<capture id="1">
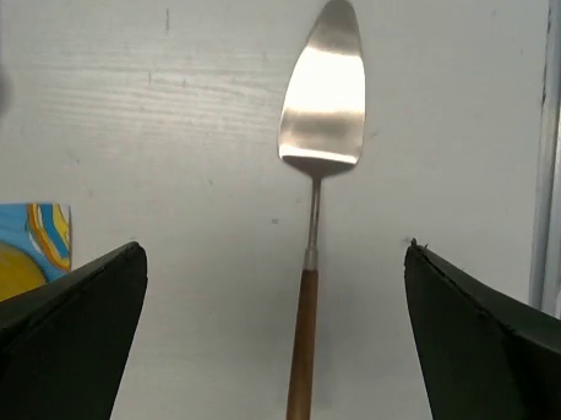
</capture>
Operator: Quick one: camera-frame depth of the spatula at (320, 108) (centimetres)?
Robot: 33
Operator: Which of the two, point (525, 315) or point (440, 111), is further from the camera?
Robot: point (440, 111)
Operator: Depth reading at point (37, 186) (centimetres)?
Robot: 33
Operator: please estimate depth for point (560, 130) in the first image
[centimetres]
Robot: 35
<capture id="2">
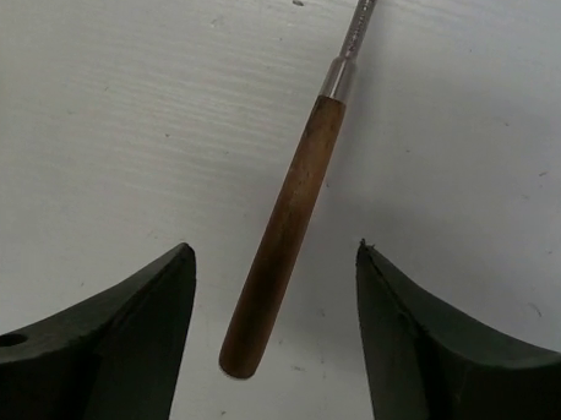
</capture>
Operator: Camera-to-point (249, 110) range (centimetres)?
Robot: 20
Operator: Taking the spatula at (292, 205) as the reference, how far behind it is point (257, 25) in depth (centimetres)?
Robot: 3
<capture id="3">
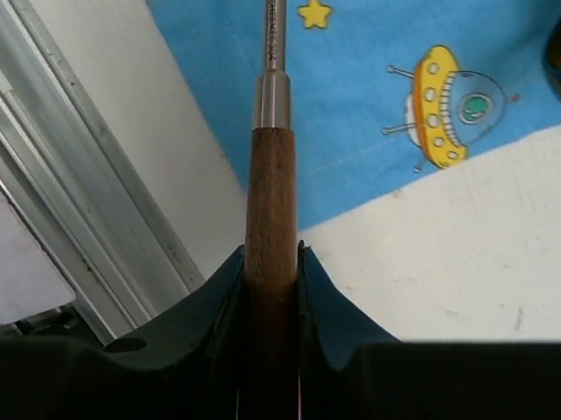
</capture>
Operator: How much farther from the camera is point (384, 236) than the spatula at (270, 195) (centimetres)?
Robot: 12
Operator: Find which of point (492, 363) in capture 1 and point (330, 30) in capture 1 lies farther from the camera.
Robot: point (330, 30) in capture 1
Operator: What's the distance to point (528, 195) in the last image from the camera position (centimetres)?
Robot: 22
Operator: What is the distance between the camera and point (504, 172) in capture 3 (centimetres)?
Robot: 21
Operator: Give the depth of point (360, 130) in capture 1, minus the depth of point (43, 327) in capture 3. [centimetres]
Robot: 7
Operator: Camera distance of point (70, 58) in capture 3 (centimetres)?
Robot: 20
